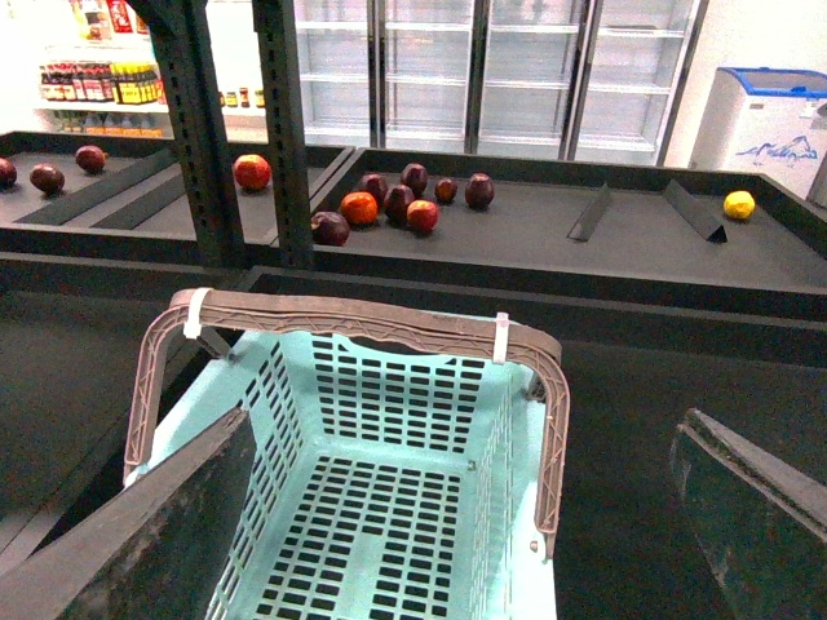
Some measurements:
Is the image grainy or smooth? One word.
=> Grainy
How much more forward travel do the fingers need to be level with the handles at (349, 317)?
=> approximately 0.217m
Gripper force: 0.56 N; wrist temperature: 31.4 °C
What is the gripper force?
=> The gripper force is 0.56 N.
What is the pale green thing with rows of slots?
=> It is a plastic basket with a brown rim.
Sideways move to line up with the handles at (349, 317), please.
=> left: 0.050m
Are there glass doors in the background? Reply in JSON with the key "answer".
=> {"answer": "yes"}
